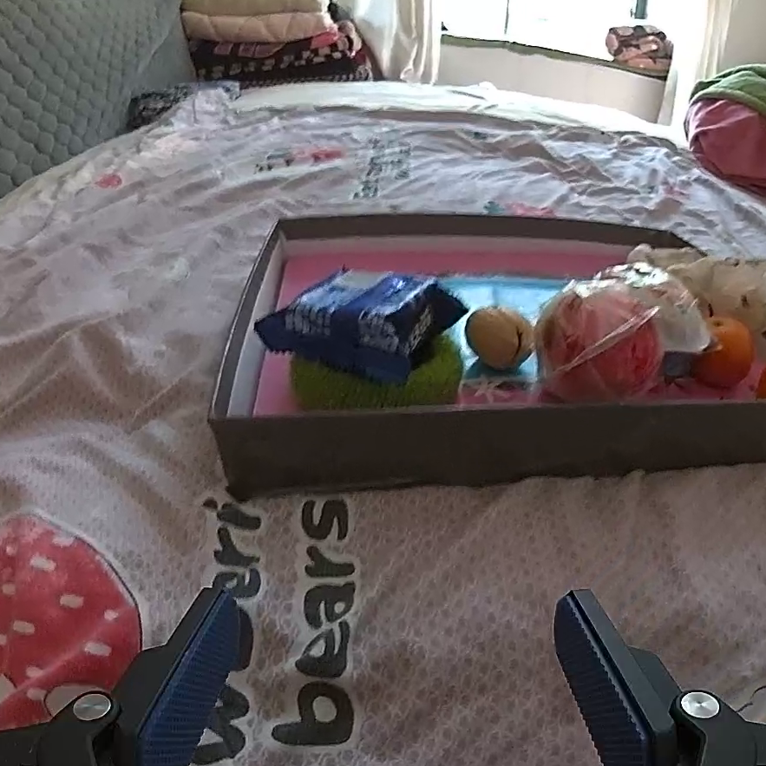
A lid slides in horizontally and hides the blue snack packet at pixel 358,315 only after hiding the brown nut-like ball at pixel 500,337. From which side of the image does it enter: left or right? Right
Which side of centre would the white plastic bag at pixel 731,284 appear on in a copy of this photo wrongly mirrored left-to-right twice, right or left? Right
With the origin at the blue snack packet at pixel 358,315 and x increasing to the right in the image, is the brown nut-like ball at pixel 500,337's x coordinate negative or positive? Positive
